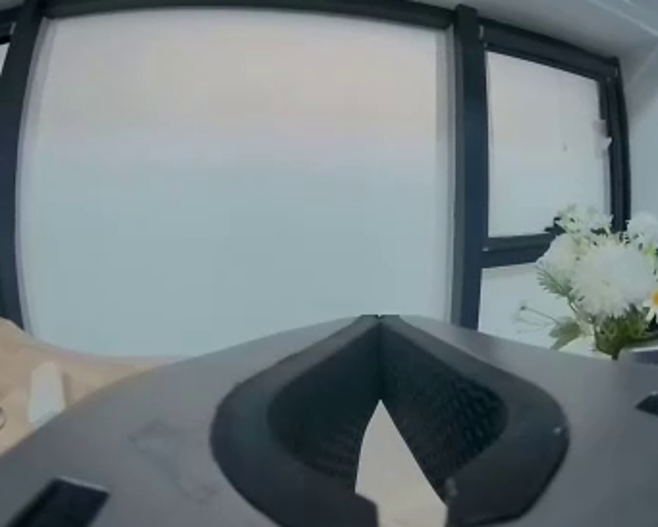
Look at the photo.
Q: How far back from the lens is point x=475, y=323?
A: 37.2 inches
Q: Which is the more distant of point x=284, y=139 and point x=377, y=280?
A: Point x=377, y=280
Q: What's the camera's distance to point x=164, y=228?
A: 33.3 inches
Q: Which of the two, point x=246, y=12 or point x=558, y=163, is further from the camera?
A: Point x=558, y=163
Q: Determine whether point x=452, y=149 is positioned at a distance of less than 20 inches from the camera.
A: No
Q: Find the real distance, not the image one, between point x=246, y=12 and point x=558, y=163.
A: 50.8 inches
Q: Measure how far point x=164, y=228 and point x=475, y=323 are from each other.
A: 40.7 inches
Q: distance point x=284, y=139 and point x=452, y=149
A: 21.7 inches
